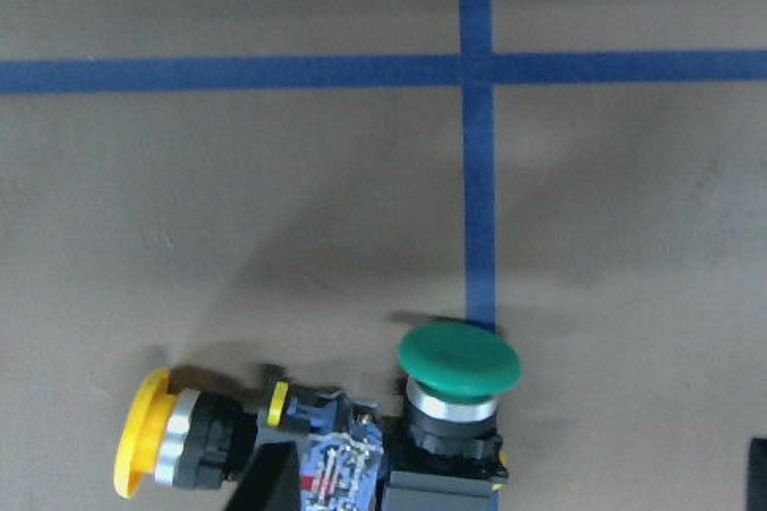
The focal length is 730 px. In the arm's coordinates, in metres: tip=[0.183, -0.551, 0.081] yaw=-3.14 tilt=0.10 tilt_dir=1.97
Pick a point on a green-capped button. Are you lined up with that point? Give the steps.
Green-capped button: pixel (457, 359)
Spot straight below the gripper: (497, 310)
Gap right in the image ≈ -0.014 m
Gap up in the image ≈ -0.005 m
Image right, in the arm's axes = (cos(yaw), sin(yaw)) = (cos(-3.14), sin(-3.14)) = (-1.000, -0.002)
Image up, in the arm's axes = (-sin(yaw), cos(yaw)) = (0.002, -1.000)
Move = gap right × image right + gap up × image up = -0.014 × (-1.000, -0.002) + (-0.005) × (0.002, -1.000) = (0.014, 0.005) m
New position = tip + move = (0.183, -0.551) + (0.014, 0.005) = (0.197, -0.546) m
Distance to move = √(0.014² + 0.005²) = 0.015 m
Lined up (within 0.02 m)? 0.015 < 0.02, so yes
